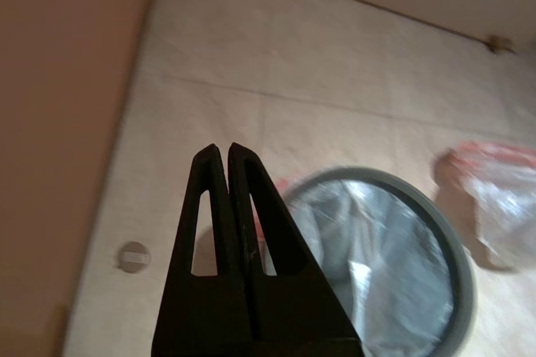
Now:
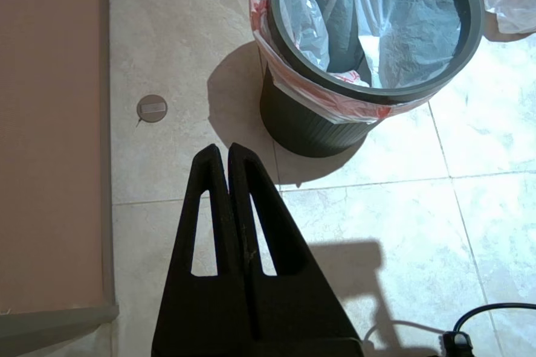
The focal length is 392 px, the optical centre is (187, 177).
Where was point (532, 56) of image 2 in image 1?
[517, 295]
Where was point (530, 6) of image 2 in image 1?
[521, 256]
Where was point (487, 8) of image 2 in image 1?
[482, 239]
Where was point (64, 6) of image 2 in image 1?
[65, 171]
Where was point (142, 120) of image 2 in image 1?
[120, 268]
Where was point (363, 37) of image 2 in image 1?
[355, 263]
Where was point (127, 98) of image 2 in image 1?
[112, 239]
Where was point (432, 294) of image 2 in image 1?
out of view
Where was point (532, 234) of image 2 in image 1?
out of view
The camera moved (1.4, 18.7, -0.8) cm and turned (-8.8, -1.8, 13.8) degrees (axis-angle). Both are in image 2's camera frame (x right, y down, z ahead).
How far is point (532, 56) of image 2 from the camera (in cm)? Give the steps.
Same point in image 1: (517, 295)
Lens distortion: too large to triangulate
Estimated depth ~ 73.9 cm
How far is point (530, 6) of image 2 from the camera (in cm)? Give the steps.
Same point in image 1: (521, 256)
Lens distortion: too large to triangulate
Estimated depth ~ 67.8 cm
